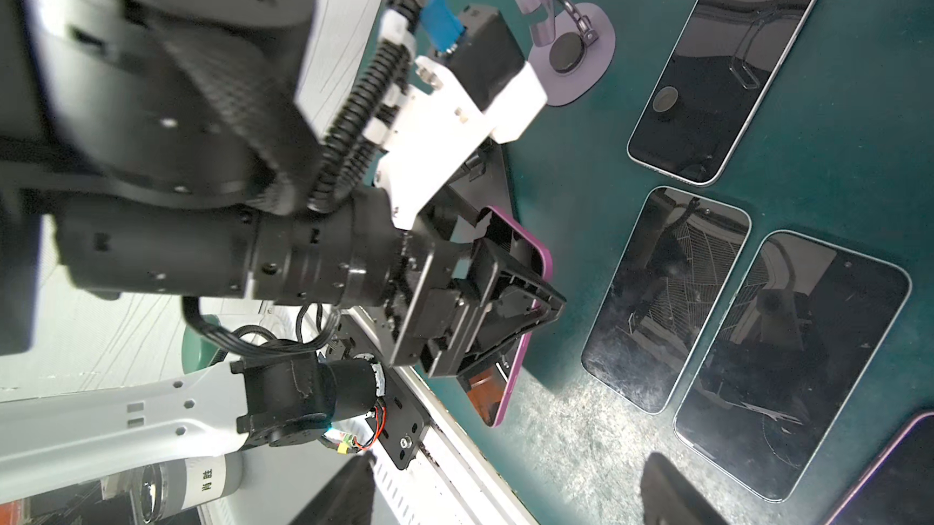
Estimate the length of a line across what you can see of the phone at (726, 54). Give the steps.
True span ≈ 7.2 cm
Endpoints: (681, 32), (772, 78)
Span in the image = sqrt((772 - 681)^2 + (78 - 32)^2) = 102 px
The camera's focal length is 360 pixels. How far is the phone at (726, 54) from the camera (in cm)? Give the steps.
Depth = focal length * true span / span in the image = 360 * 7.2 / 102 = 25.4 cm
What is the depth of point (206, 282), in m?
0.131
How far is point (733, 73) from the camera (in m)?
0.251
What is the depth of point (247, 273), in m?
0.136
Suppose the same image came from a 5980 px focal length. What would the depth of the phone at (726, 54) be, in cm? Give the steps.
Depth = focal length * true span / span in the image = 5980 * 7.2 / 102 = 422.1 cm
